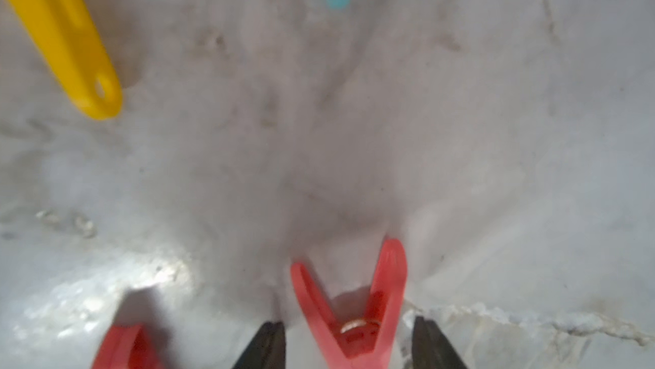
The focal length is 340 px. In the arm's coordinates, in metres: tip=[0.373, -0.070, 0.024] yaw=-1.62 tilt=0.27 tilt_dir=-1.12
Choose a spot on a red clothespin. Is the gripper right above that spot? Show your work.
Red clothespin: at (353, 347)
Where the gripper would land: (352, 337)
Offset right in the picture ~ 0.000 m
Offset up in the picture ~ -0.003 m
Picture right, in the arm's axes = (cos(yaw), sin(yaw)) = (cos(-1.62), sin(-1.62)) = (-0.049, -0.999)
Picture up, in the arm's axes = (-sin(yaw), cos(yaw)) = (0.999, -0.049)
Move = offset right * picture right + offset up * picture up = 0.000 * (-0.049, -0.999) + (-0.003) * (0.999, -0.049) = (-0.003, 0.000) m
Target = tip + move = (0.373, -0.070) + (-0.003, 0.000) = (0.370, -0.070) m
Length of the move = sqrt((-0.003)**2 + 0.000**2) = 0.003 m
Lined up (within 0.02 m)? 0.003 < 0.02, so yes
